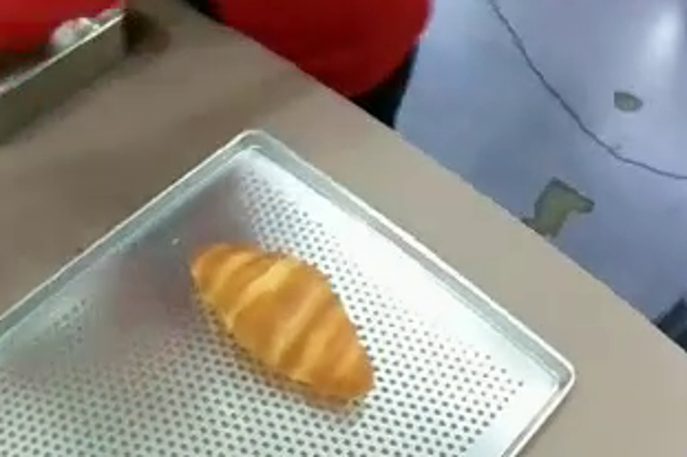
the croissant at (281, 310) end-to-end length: 13.8 centimeters
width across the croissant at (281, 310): 6.7 centimeters
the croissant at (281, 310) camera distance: 48.3 centimeters
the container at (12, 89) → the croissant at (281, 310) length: 28.0 centimeters
